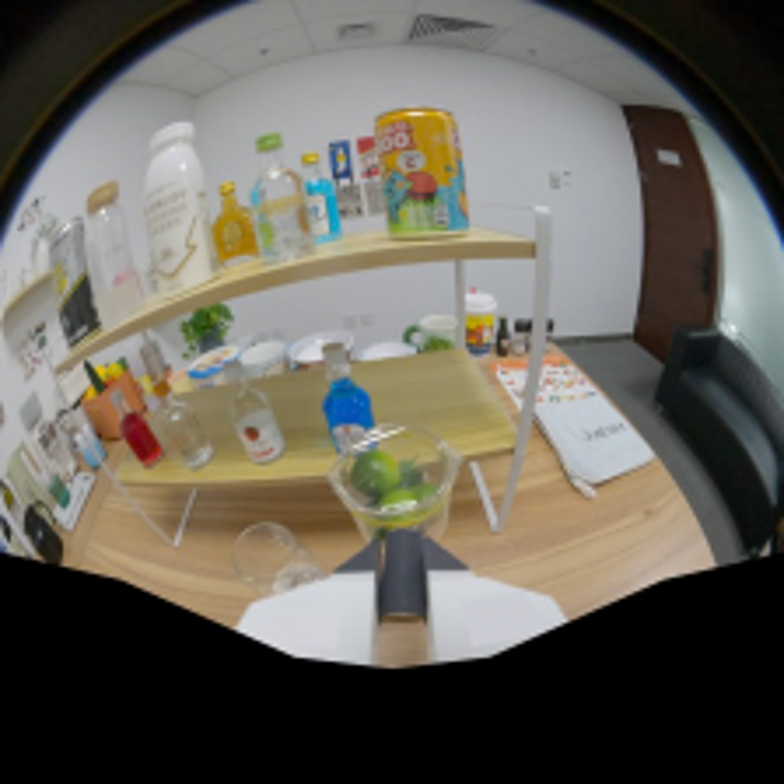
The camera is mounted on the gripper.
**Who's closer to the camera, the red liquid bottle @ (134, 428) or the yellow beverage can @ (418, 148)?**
yellow beverage can

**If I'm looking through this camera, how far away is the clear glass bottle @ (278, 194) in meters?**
0.148

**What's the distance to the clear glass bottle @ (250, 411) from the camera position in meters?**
0.237

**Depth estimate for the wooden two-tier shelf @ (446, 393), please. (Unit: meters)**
0.330

